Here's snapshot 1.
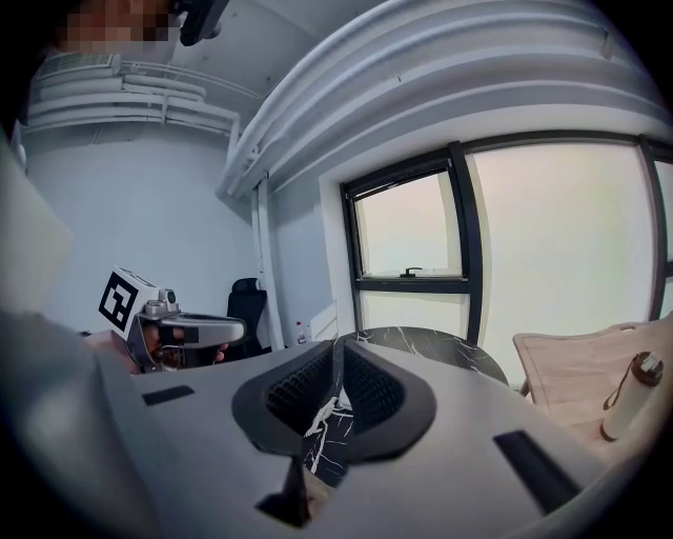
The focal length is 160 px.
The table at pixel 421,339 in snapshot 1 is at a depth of 0.68 m.
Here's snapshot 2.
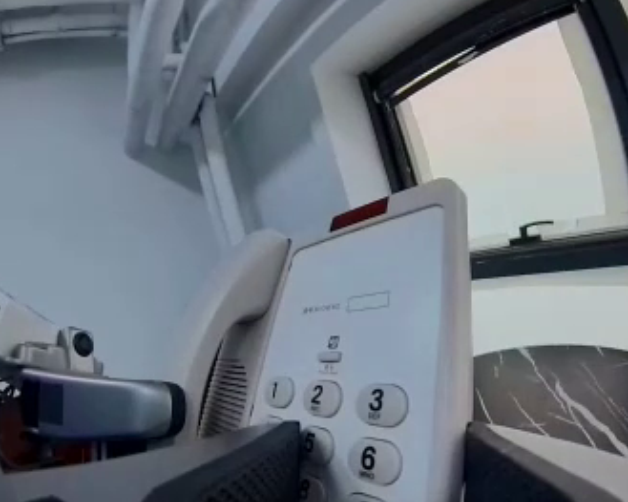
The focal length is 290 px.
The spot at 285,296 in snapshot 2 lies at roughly 0.13 m from the camera.
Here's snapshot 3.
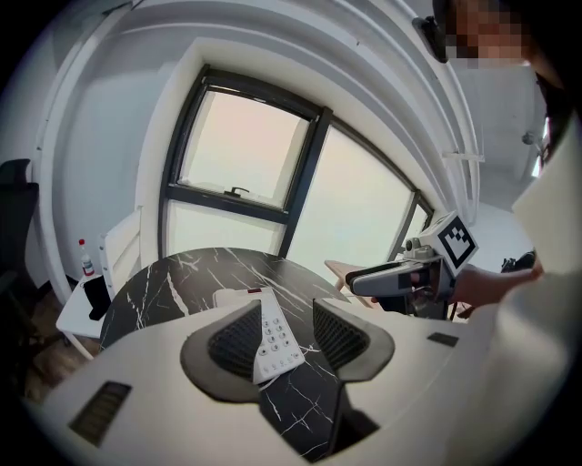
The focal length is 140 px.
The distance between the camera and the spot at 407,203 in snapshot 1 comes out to 1.07 m.
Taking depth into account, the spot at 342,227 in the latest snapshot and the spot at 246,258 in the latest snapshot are 0.99 m apart.
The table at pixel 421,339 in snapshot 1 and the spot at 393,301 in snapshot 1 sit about 0.55 m from each other.
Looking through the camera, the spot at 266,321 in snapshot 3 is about 0.28 m away.
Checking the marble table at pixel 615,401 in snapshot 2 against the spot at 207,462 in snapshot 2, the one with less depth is the spot at 207,462 in snapshot 2.
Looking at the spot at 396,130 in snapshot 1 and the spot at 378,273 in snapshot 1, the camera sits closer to the spot at 396,130 in snapshot 1.
